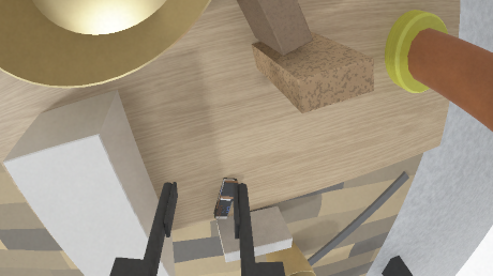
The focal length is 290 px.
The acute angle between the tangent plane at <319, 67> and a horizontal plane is 88°.
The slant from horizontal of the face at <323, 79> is 1°.
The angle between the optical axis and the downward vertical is 33°.
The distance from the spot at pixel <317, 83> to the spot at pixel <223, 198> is 17.8 centimeters.
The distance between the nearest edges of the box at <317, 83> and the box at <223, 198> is 11.6 centimeters.
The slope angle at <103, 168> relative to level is 0°.
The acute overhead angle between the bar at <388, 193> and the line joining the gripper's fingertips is 51°.
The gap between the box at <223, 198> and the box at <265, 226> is 0.5 centimeters.
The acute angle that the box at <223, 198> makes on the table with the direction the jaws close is 77°.
